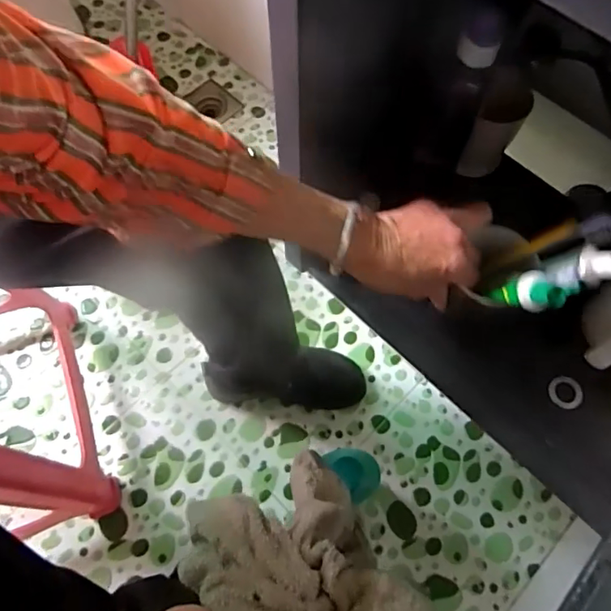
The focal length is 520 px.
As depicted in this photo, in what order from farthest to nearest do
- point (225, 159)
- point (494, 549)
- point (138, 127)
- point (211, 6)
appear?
point (211, 6)
point (494, 549)
point (225, 159)
point (138, 127)

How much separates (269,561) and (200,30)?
113.0cm

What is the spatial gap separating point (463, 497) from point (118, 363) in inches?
22.91

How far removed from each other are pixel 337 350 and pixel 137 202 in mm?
580

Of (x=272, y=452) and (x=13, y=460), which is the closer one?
(x=13, y=460)

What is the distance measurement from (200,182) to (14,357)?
678mm

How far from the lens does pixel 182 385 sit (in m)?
0.835

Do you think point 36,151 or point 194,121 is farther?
point 194,121

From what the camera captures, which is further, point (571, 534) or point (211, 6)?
point (211, 6)

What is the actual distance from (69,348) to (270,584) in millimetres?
678

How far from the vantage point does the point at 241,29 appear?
110.0 centimetres

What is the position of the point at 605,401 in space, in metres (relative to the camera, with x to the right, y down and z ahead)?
(0.305, 0.097, 0.525)

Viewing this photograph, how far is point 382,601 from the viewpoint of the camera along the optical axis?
0.290 m

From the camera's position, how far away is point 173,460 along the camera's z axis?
2.625 feet

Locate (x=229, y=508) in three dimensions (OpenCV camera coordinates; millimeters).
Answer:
(-47, 125, 320)

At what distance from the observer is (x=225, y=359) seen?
0.716 meters

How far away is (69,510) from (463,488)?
56.7 centimetres

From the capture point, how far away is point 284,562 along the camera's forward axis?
285 mm

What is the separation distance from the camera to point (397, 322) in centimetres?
56.6

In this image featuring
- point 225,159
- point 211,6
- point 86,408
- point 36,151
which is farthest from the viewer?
point 211,6

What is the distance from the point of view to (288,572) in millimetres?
283

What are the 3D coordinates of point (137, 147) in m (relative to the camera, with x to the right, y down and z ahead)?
(-0.097, -0.091, 0.299)

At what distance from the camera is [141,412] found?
0.822 meters
